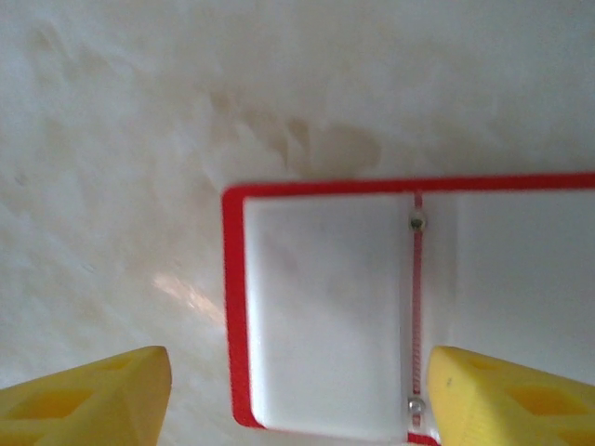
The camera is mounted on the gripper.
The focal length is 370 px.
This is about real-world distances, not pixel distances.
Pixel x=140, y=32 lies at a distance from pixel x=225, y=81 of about 46 mm.
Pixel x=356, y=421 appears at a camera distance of 148 mm.
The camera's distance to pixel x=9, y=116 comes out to 179 mm.
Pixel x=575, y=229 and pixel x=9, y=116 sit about 254 mm from each other.
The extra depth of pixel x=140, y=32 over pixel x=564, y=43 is 34 mm.
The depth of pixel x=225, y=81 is 154 mm.
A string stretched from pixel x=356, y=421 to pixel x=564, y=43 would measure 161 mm.
